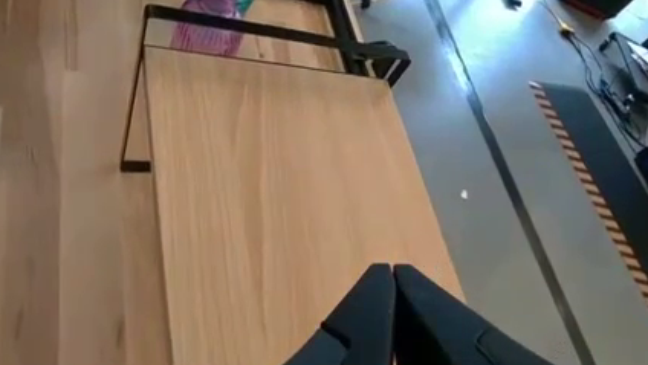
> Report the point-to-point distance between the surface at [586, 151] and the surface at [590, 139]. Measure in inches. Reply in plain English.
It's about 5.1 inches.
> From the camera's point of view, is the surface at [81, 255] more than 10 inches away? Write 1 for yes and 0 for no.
1
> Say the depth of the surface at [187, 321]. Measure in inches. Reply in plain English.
It's roughly 10.1 inches from the lens.
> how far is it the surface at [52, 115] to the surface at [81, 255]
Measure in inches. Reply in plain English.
They're about 5.4 inches apart.
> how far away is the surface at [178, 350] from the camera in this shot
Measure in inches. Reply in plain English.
It's roughly 9.7 inches from the lens.
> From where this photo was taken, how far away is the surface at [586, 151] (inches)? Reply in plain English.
The depth is 95.4 inches.
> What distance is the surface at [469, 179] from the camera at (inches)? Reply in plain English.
The camera is 77.0 inches from the surface at [469, 179].
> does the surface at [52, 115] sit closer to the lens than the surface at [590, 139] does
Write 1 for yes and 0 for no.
1
